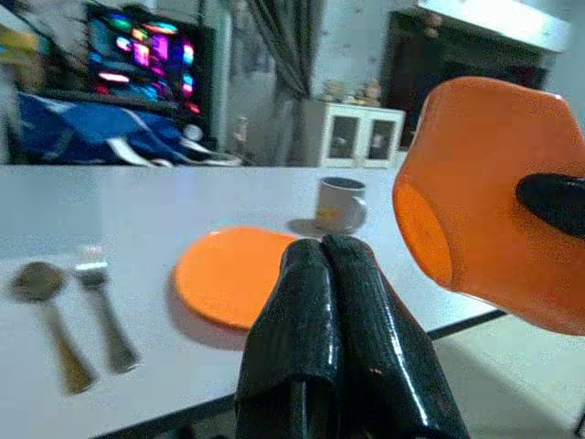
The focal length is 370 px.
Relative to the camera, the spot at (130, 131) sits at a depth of 36.6 in.
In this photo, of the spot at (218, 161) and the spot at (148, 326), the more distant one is the spot at (218, 161).
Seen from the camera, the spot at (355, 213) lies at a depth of 23.6 in.
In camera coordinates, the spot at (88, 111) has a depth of 34.8 in.
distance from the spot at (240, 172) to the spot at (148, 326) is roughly 24.1 in
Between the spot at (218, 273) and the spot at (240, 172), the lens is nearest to the spot at (218, 273).
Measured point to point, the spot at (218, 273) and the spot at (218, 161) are 26.2 in apart.
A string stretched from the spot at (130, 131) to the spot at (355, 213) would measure 25.3 in.
